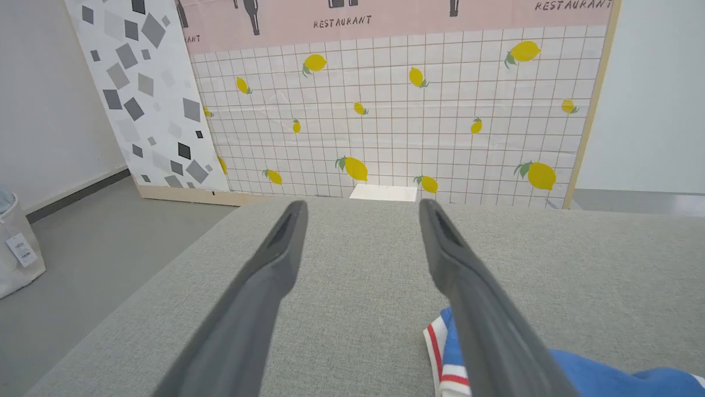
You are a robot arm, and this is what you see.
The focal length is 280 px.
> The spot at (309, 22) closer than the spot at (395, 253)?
No
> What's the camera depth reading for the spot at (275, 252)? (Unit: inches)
Approx. 3.2 inches
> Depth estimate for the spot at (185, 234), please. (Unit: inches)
Approx. 45.0 inches
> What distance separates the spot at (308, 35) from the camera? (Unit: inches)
Approx. 32.9 inches
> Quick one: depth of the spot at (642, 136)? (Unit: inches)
Approx. 35.1 inches
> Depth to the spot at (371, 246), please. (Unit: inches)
Approx. 14.4 inches
